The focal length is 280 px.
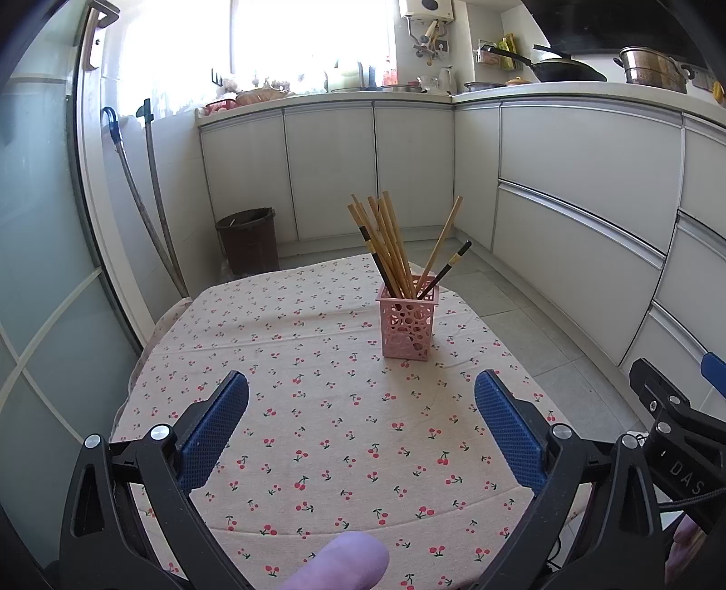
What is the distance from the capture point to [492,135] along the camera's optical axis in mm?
884

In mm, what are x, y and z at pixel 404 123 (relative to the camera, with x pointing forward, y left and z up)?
(1109, -195, 800)

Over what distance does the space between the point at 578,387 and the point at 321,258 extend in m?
1.187

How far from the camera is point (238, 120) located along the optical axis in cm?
97.2

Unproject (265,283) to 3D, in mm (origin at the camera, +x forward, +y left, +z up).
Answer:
(597, 217, 28)

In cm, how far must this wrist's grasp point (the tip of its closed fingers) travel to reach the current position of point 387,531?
19.4

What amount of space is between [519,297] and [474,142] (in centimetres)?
68.8

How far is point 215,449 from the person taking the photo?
7.3 centimetres

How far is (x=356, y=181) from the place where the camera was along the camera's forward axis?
48.35 inches

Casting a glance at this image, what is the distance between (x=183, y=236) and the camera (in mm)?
855

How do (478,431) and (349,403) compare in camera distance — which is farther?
(349,403)

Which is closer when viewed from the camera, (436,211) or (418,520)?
(418,520)

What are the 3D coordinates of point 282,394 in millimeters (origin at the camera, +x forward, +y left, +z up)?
(345, 107, -130)

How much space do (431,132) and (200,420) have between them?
1407 mm

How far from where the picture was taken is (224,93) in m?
1.221

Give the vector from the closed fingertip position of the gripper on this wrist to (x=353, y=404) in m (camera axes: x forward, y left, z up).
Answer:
(0.199, 0.011, -0.098)

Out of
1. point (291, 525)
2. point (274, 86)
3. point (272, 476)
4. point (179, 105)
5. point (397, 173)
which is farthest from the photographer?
point (274, 86)

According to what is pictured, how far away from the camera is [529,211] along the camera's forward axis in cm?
80.4

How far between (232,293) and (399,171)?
993 millimetres

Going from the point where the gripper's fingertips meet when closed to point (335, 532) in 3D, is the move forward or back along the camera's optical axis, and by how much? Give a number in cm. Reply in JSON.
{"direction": "forward", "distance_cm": 6.1}

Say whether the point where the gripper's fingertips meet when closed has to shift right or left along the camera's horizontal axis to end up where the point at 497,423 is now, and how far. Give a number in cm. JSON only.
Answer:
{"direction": "right", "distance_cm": 4.8}

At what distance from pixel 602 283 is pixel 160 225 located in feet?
4.078

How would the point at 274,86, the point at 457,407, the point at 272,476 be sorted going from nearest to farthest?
1. the point at 272,476
2. the point at 457,407
3. the point at 274,86

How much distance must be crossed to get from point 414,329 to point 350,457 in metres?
0.180

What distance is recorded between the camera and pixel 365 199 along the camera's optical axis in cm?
128.0

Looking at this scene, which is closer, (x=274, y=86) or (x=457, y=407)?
(x=457, y=407)

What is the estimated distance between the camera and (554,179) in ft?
2.121
